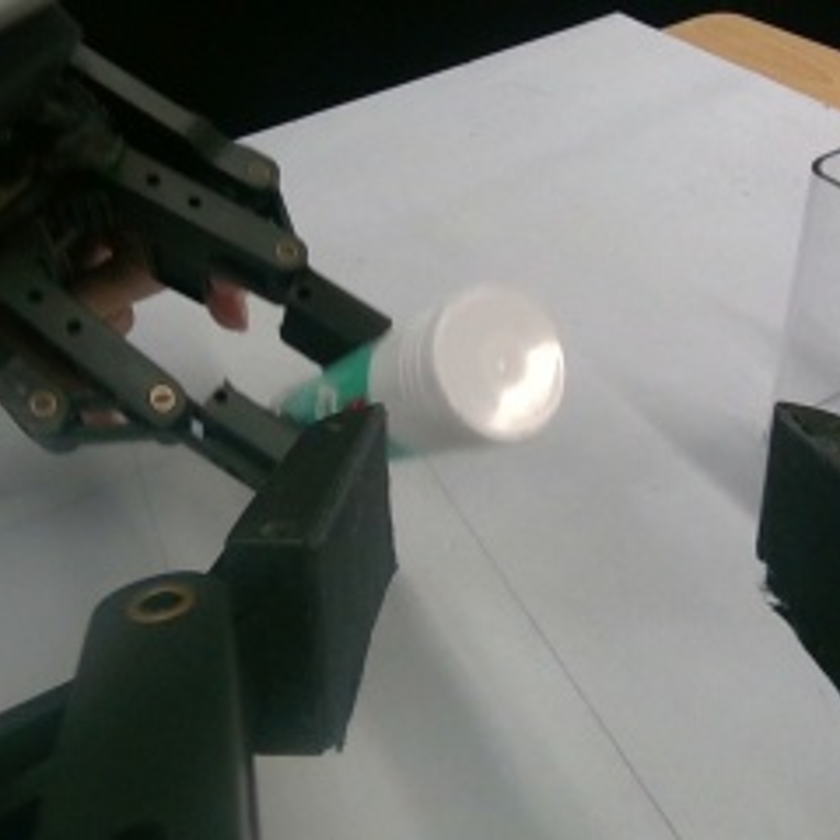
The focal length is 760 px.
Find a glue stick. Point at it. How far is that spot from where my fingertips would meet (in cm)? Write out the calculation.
Where the fingertips would meet: at (570, 463), depth ≈ 11.2 cm
Glue stick: at (463, 372), depth ≈ 13.4 cm
Forward = object depth − fingertip depth = 13.4 − 11.2 = 2.2 cm
Right of the fingertips ≈ -1.7 cm
Down from the fingertips ≈ -1.5 cm
Total distance = √(forward² + right² + down²) = √(2.2² + (-1.7)² + (-1.5)²) = 3.2 cm
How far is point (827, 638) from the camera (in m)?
0.085
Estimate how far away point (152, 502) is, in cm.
26.9
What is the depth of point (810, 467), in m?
0.087
